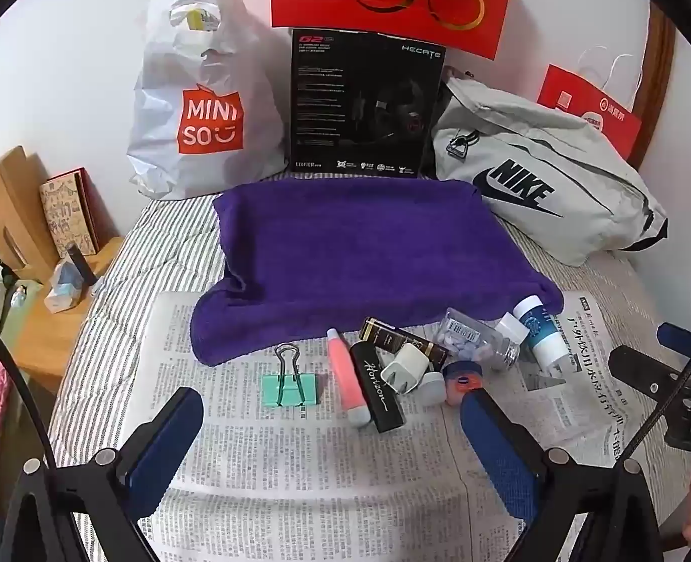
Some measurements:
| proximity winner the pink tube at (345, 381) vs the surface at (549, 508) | The surface at (549, 508) |
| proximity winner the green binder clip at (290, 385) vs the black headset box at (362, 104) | The green binder clip |
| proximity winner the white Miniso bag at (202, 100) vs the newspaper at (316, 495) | The newspaper |
